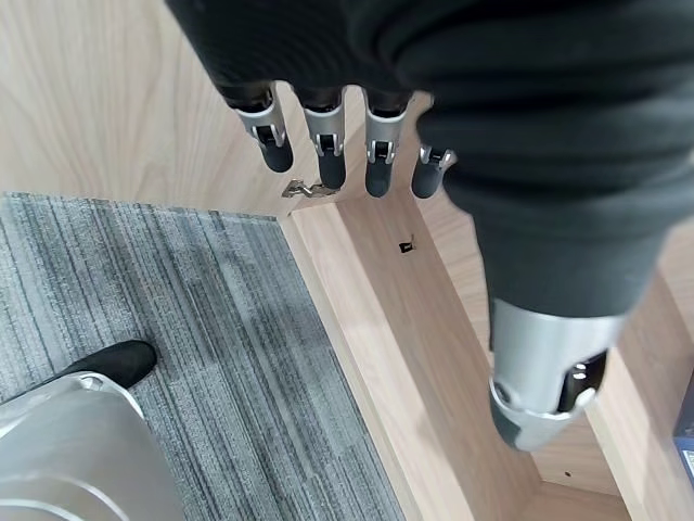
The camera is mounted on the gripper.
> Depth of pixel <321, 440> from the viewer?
approx. 615 millimeters
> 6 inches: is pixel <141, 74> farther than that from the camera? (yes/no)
yes
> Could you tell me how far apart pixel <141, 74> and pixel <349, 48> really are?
approx. 346 millimeters
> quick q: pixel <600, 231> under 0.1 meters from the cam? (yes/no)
yes
